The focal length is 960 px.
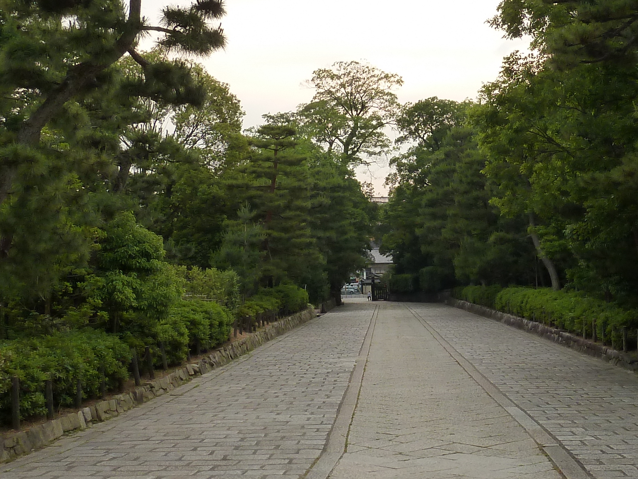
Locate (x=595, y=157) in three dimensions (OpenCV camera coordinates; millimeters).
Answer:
(4644, -1378, 15864)

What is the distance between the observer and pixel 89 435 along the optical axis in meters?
11.2

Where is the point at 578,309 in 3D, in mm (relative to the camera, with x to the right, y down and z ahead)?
(6616, 1792, 24062)

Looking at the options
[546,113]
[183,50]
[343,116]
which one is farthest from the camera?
[343,116]

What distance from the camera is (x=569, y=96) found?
1788 centimetres

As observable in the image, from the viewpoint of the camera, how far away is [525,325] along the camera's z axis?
31784mm

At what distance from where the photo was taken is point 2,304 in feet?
43.8

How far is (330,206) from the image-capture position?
45.2m

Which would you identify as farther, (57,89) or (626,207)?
(626,207)

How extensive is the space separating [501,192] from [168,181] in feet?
38.9

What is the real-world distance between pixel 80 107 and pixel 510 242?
28.3 meters

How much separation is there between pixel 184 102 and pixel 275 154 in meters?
21.9

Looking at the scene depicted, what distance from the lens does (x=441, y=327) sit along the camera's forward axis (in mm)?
34008

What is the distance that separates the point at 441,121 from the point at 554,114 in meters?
39.2

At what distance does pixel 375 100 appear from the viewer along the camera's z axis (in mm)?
58493

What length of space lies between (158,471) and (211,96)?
105 ft

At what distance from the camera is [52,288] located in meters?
13.9

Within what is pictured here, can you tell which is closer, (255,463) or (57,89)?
(255,463)

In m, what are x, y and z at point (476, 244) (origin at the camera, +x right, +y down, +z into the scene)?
(7.10, 0.22, 42.93)

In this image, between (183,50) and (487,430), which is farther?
(183,50)

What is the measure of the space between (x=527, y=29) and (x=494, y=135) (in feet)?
9.61

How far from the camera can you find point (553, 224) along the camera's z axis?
81.2ft

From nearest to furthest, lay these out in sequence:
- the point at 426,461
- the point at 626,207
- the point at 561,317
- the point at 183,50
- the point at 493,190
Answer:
the point at 426,461
the point at 183,50
the point at 626,207
the point at 561,317
the point at 493,190
